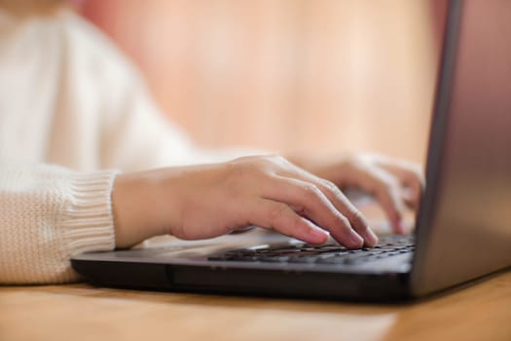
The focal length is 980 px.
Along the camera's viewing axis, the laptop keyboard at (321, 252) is 65.0cm out.
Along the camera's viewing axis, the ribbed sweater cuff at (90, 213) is 70.3cm out.
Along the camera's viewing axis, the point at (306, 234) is 66.4cm out.
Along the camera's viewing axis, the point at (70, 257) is 68.9cm out.
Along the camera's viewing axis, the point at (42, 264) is 67.8cm out.
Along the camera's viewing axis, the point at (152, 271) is 62.8cm out.
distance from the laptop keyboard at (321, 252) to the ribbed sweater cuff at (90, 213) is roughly 17.2cm
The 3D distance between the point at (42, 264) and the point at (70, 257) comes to 2.1cm.
